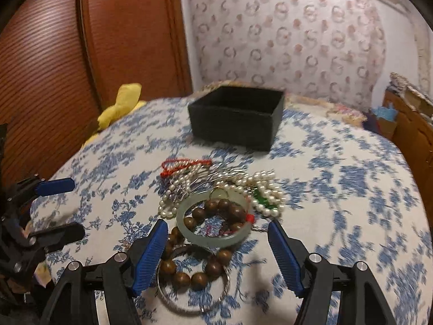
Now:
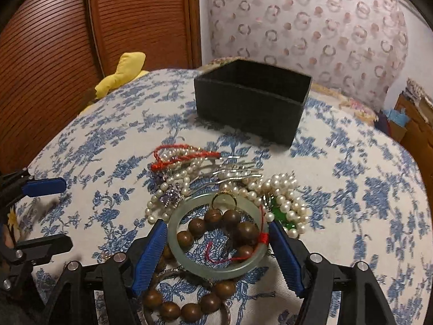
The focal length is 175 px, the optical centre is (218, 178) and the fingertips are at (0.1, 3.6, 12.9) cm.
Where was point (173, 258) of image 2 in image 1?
[182, 237]
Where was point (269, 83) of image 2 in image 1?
[248, 102]
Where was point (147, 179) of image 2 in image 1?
[157, 186]
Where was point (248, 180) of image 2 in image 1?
[235, 178]
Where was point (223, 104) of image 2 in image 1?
[213, 124]
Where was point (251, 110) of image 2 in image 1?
[234, 126]
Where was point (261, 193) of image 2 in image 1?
[246, 186]
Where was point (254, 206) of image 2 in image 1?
[242, 196]
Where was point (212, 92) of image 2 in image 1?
[203, 116]
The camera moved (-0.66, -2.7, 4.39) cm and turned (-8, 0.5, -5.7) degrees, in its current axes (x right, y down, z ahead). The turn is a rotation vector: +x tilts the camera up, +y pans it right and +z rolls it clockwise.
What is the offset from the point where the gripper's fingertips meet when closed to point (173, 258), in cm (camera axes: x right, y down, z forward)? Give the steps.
Match in image 1: (182, 237)
Lens distortion: too large to triangulate
Estimated depth ≈ 11.7 cm
Right of the camera ≈ -3.3 cm
Down from the camera ≈ 5.9 cm
Offset = (right, down, depth) − fingertips = (-3.3, 5.9, 11.7) − (0.1, 3.6, 12.9) = (-3.4, 2.3, -1.2) cm
Would closing now pinch that exact spot? no
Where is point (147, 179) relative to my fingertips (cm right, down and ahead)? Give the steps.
Match in image 1: (157, 186)
Lens distortion: small
Without the rotation = (157, 186) rotated by (8, -0.5, 5.7) degrees = (156, 155)
Parallax in y = 155 − 179 = -24 px
Pixels from centre = 155 − 178 = -23 px
Depth = (focal length × move down − pixels from centre × move ahead) ÷ parallax = (175 × (-2.7) − (-23) × 4.39) ÷ (-24) = (-472.5 − (-100.97)) ÷ (-24) = -371.53 ÷ (-24) = 15.5 cm
Right of the camera ≈ -6.6 cm
Down from the camera ≈ 0.0 cm
Offset = (right, down, depth) − fingertips = (-6.6, 0.0, 15.5) − (0.1, 3.6, 12.9) = (-6.7, -3.6, 2.6) cm
Would closing now pinch that exact spot? no
